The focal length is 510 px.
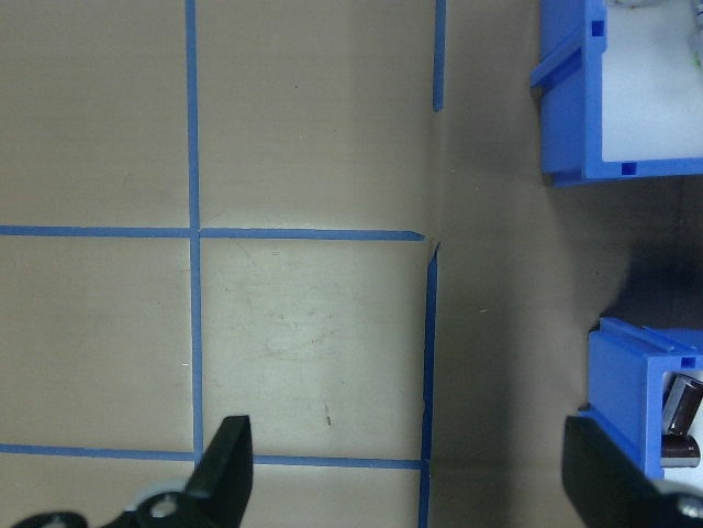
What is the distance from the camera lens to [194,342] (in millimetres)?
528

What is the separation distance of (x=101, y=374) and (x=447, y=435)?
0.37 meters

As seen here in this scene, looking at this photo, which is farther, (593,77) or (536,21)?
(536,21)

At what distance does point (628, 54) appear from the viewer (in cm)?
47.2

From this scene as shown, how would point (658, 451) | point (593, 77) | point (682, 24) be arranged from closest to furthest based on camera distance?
point (593, 77)
point (658, 451)
point (682, 24)

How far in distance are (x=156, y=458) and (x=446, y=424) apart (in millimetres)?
311

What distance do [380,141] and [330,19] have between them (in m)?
0.12

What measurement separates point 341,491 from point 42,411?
332 millimetres

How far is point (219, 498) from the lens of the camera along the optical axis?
4.44 inches

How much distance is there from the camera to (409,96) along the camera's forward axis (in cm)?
49.1

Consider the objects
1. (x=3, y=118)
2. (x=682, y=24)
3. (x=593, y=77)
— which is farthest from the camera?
(x=3, y=118)

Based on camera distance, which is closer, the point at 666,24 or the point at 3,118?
the point at 666,24

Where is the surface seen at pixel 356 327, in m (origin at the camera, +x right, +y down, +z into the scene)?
(0.000, 0.064, 0.517)

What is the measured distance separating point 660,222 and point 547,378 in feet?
0.61

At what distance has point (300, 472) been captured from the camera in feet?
1.76

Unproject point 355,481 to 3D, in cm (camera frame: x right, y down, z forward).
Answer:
(-0.1, 22.8, 53.4)

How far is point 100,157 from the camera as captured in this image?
0.51 meters

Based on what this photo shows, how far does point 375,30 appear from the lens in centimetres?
48.6

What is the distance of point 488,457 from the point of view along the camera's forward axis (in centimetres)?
52.4

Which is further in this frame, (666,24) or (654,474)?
(666,24)

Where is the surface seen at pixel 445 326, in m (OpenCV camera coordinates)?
(0.090, 0.062, 0.512)

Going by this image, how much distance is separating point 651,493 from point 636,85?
473mm

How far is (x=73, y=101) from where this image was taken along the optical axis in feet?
1.67
